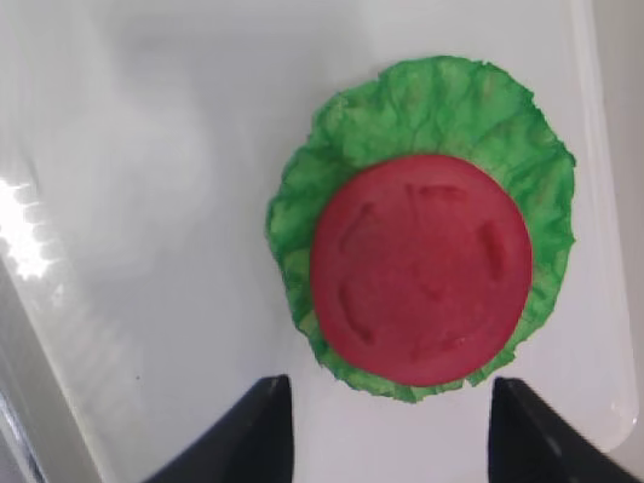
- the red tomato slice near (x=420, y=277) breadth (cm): 7.9
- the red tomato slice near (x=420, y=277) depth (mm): 198
